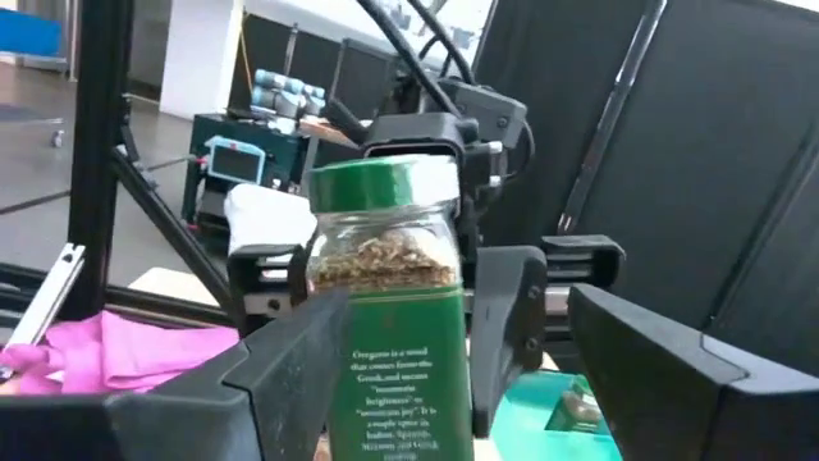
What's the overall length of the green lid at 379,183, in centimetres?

4.2 centimetres

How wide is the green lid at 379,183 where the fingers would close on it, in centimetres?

1.3 centimetres

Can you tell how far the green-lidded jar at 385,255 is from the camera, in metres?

0.109 metres

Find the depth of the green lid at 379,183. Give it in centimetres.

11.0 centimetres

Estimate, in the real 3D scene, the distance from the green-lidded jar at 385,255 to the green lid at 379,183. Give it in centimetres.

1.9 centimetres

